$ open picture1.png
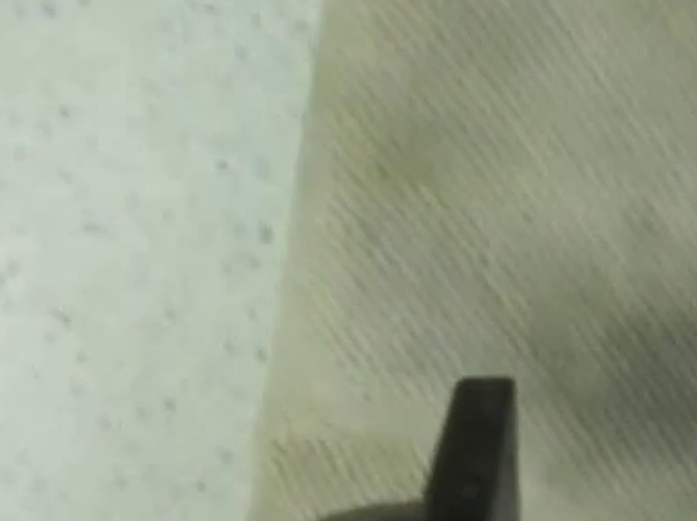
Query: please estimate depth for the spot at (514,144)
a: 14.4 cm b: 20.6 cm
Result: b
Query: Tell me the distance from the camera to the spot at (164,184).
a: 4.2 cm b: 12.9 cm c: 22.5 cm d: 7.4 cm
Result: c
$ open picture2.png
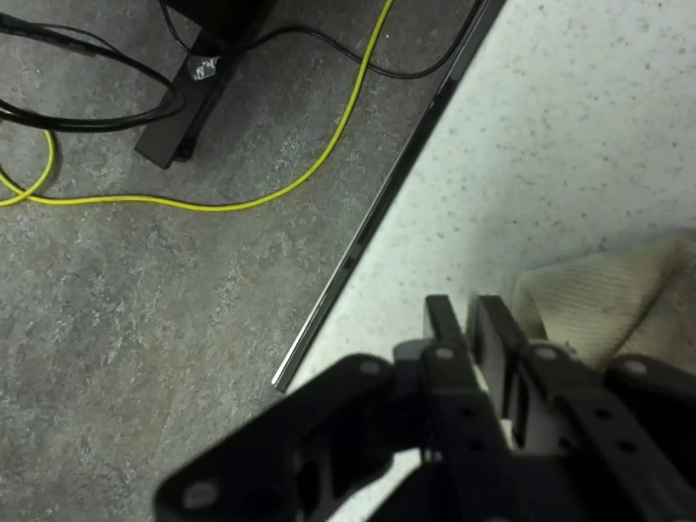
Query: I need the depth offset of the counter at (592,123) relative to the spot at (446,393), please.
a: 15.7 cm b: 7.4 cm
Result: b
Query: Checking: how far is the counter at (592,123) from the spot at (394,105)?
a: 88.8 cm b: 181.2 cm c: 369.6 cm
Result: a
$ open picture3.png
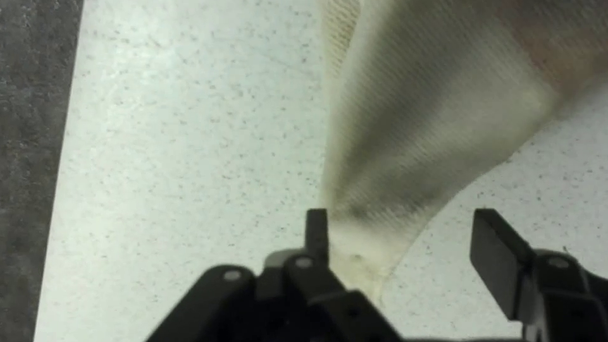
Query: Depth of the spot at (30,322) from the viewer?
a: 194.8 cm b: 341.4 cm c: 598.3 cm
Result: a
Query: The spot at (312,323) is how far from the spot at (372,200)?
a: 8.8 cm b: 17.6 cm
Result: a
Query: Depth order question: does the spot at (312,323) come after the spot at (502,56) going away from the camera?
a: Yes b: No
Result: b
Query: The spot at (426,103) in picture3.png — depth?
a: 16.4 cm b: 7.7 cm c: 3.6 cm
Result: a
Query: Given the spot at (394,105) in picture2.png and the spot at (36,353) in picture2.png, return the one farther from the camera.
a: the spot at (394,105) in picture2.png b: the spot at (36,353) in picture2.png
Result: b
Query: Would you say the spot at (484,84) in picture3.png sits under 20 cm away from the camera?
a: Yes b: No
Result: a
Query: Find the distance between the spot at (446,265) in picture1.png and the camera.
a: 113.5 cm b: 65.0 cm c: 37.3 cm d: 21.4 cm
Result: d
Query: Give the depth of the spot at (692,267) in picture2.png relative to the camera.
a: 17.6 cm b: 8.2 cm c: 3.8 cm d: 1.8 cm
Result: a
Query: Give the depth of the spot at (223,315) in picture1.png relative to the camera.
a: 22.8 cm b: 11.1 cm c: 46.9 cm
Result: a
